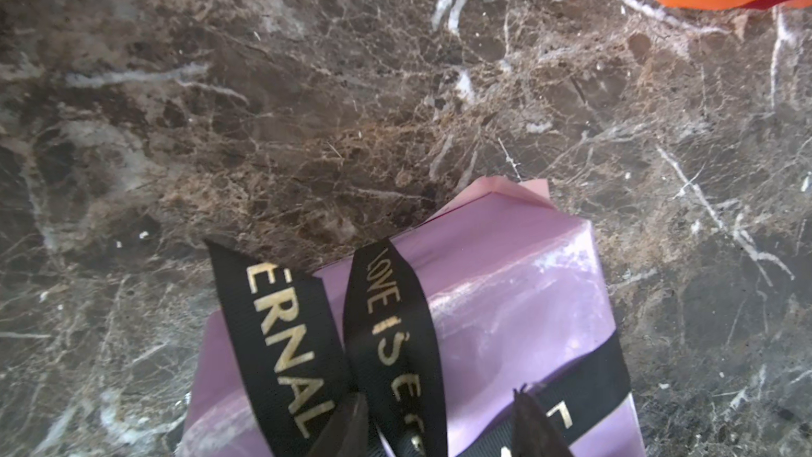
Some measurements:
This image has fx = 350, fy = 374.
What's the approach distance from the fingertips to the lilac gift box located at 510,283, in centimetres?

2.4

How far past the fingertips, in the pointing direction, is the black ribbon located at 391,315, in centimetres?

1.2

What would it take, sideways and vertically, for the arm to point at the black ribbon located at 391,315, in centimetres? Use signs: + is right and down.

-1.3, -2.2

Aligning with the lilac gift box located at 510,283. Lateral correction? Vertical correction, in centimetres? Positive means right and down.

2.2, -2.3

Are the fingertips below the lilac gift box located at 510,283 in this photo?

yes

